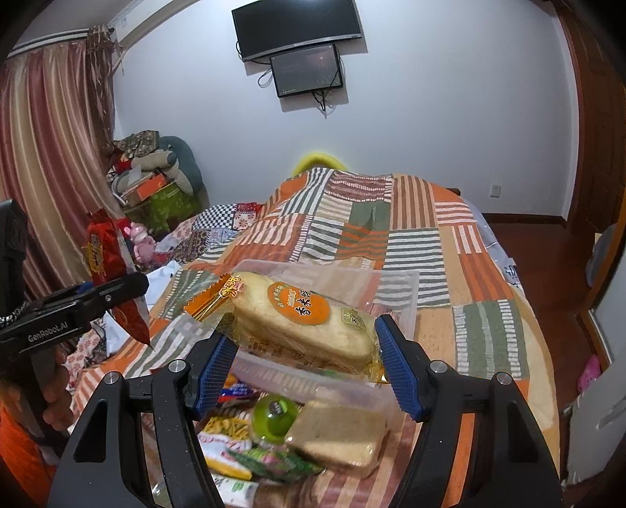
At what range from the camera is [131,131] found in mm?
1489

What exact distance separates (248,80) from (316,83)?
18.03 inches

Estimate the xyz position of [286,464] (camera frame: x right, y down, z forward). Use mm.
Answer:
(-15, 150, 130)

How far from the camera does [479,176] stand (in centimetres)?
126.1

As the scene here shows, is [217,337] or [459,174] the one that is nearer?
[217,337]

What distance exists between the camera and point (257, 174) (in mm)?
1594

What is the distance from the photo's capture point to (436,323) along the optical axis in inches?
10.55

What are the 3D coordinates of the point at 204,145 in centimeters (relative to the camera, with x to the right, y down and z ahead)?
(-73.7, -83.0, 151.0)

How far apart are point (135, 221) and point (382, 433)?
1859mm

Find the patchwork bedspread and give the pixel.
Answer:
[430, 242]

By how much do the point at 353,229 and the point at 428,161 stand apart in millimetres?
1130

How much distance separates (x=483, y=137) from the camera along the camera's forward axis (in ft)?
3.599

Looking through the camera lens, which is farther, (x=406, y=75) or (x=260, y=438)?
(x=406, y=75)

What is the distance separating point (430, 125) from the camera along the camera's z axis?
45.85 inches

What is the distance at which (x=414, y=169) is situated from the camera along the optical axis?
1367 millimetres

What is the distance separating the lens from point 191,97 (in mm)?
1298

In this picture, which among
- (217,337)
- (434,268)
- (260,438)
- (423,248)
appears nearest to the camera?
(217,337)

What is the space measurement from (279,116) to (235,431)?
156.4cm
